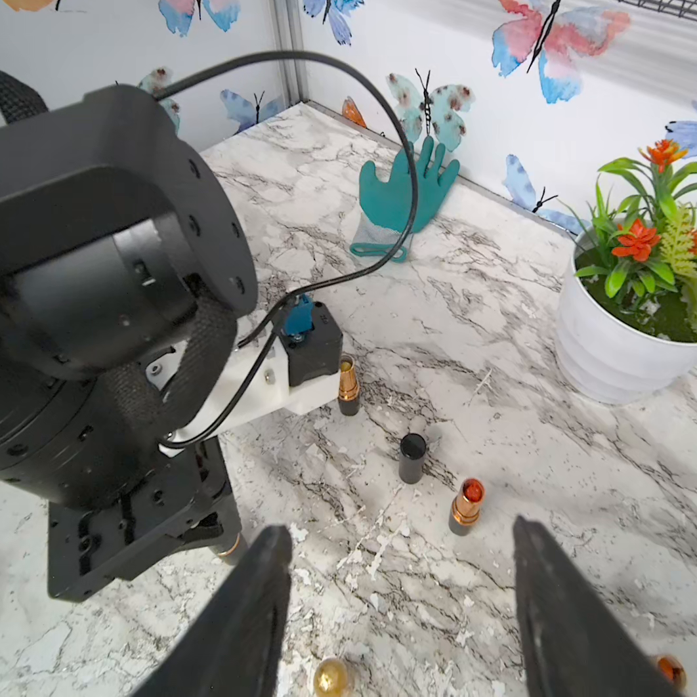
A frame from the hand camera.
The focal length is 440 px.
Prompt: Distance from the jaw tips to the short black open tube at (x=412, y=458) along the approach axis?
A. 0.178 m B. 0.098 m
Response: A

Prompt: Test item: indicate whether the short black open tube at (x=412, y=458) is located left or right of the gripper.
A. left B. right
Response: B

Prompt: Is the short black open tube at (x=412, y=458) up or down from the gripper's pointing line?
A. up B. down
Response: B

